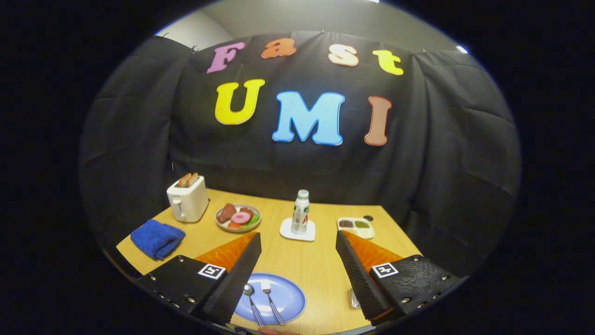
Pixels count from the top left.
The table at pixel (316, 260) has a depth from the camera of 41.3 cm.
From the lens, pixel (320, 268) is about 37.8 cm away.
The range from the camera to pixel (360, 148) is 72.6 cm.
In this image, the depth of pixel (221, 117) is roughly 69.4 cm.
